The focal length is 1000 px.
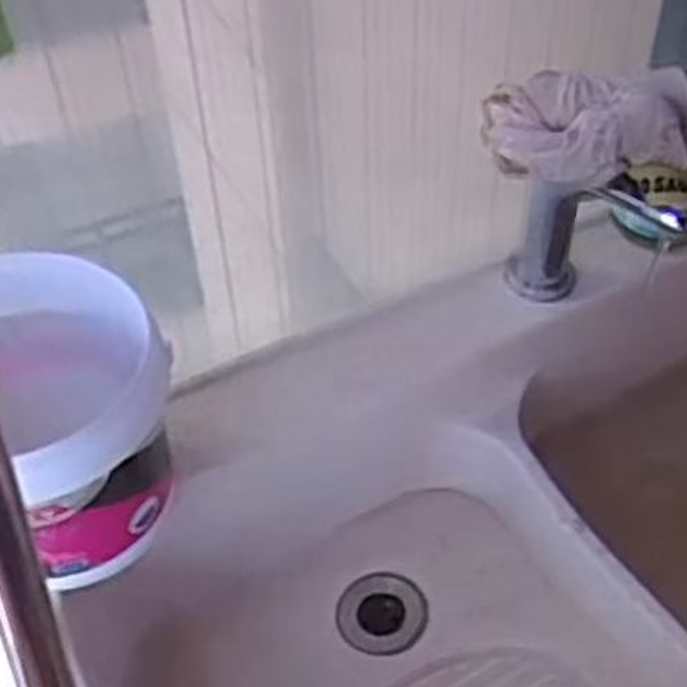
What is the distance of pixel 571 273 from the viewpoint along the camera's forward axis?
29.65 inches

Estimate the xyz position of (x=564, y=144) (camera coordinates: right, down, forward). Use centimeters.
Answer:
(13.8, -12.4, 61.7)

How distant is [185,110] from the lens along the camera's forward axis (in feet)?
2.54

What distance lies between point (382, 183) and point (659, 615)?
1.512 feet

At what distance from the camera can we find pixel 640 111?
599 millimetres

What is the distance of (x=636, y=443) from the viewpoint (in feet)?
2.69

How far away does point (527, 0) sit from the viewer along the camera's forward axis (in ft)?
2.85

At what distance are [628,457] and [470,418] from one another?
0.16 metres

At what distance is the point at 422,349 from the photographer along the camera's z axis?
727 millimetres

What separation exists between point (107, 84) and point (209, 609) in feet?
1.24

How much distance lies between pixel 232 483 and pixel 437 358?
0.561 ft

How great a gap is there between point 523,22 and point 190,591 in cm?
55.5

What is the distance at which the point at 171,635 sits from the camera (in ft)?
2.31

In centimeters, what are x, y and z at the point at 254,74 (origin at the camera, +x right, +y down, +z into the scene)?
(-6.4, -20.3, 78.1)

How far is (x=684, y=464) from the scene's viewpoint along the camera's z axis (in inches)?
32.52

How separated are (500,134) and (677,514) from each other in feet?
1.26

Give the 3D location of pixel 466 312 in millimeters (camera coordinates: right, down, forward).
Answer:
(93, -23, 745)

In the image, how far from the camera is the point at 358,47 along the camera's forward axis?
2.688 feet
